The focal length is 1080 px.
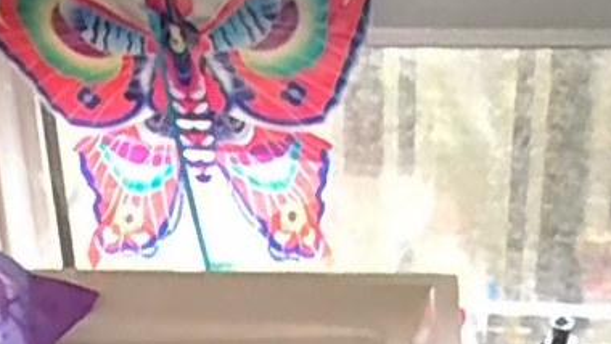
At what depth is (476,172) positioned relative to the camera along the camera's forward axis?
932 millimetres

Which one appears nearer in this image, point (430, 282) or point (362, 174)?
point (430, 282)

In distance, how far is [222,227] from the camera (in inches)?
34.65

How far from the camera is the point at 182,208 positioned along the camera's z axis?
0.88 meters

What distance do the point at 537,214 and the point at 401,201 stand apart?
0.12 meters

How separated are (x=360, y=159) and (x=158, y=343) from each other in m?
0.31

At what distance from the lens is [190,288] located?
745 mm

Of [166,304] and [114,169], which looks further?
[114,169]

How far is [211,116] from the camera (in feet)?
2.73

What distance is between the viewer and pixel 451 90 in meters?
0.88

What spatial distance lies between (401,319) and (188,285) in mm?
153

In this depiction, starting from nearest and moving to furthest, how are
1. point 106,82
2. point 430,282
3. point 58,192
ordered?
point 430,282, point 106,82, point 58,192

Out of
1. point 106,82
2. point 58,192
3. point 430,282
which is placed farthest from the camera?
point 58,192

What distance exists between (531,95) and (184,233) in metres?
0.30

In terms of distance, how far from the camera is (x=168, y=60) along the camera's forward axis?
813mm

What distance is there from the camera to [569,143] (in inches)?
35.27

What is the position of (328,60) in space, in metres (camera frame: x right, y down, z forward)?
(0.017, -0.082, 0.792)

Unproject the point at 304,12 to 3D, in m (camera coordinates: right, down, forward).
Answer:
(-0.001, -0.114, 0.775)

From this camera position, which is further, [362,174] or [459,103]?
[362,174]

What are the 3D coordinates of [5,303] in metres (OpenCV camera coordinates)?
(-0.189, 0.083, 0.681)

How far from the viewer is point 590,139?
35.43 inches

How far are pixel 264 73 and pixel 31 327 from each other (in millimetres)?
255

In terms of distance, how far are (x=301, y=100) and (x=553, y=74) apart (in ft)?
0.68
